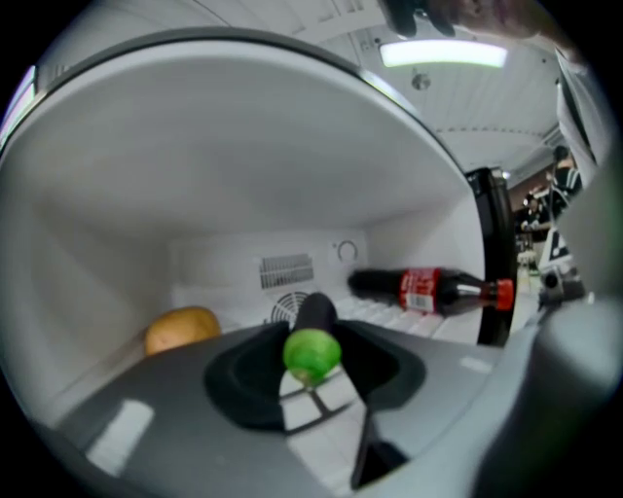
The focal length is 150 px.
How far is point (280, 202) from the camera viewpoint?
125 mm

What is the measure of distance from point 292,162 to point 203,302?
20.7 centimetres

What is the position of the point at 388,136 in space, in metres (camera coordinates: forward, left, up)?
(0.057, -0.037, 0.055)

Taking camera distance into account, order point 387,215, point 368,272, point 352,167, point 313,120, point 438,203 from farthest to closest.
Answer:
point 368,272 → point 387,215 → point 438,203 → point 352,167 → point 313,120

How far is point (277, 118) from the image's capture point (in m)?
0.04

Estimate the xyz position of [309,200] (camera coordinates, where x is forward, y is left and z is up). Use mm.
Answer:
(130, 3, 44)

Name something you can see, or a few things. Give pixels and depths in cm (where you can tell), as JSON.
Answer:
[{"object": "eggplant", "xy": [313, 338]}, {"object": "bottle", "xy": [424, 290], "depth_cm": 14.0}, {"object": "fridge floor", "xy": [395, 315]}]

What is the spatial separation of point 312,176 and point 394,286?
0.574 feet

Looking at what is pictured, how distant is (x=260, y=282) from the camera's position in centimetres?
20.6

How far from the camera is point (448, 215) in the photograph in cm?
15.4

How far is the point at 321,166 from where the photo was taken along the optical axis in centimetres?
8.0

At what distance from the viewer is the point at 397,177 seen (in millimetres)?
99

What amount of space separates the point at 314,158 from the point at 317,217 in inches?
4.61

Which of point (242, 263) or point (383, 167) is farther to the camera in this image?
point (242, 263)

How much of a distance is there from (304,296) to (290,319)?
4.1 cm

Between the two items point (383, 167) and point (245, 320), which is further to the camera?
point (245, 320)

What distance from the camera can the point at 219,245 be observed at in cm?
18.6

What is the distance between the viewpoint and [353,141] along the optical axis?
0.199ft
